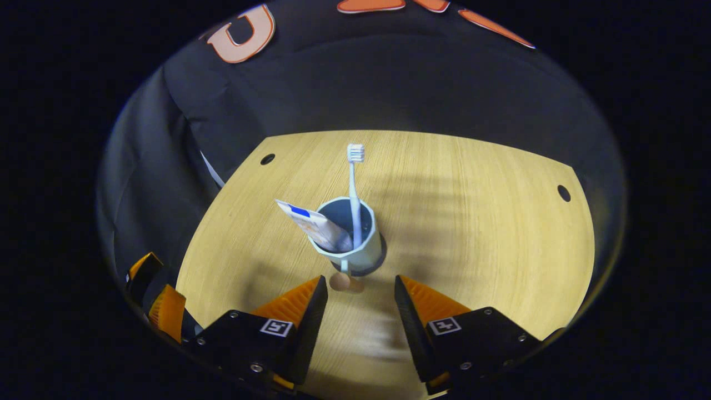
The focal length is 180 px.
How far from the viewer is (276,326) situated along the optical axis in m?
0.063

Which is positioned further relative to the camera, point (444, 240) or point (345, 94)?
point (345, 94)

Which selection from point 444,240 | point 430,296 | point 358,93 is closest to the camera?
point 430,296

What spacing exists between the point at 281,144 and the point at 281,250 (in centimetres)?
40.2

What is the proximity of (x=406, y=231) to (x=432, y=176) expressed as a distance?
0.132 meters

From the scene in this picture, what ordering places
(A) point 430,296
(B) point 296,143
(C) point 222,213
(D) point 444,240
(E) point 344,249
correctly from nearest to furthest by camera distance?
(A) point 430,296 → (E) point 344,249 → (D) point 444,240 → (C) point 222,213 → (B) point 296,143

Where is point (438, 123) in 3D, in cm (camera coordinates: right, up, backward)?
(18.8, 21.2, -33.8)

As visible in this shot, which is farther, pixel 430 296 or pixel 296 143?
pixel 296 143

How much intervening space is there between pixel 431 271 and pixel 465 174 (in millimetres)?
213

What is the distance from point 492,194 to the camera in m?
0.252

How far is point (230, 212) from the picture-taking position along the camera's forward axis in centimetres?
38.1

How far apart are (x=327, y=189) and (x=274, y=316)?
29.0cm

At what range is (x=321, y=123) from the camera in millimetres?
453

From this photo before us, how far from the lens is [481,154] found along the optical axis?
1.002 ft

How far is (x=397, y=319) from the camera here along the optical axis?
187 mm

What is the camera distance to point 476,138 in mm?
328

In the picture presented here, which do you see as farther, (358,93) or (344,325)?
(358,93)

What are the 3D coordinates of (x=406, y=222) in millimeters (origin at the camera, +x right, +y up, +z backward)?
(78, -32, -268)

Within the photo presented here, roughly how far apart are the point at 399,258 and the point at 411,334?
6.42 inches

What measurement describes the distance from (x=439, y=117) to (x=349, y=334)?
488mm

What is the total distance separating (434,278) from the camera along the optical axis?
209mm

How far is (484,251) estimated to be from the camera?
20.7 cm

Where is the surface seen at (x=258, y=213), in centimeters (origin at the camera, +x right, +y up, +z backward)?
(-21.9, -2.1, -35.5)
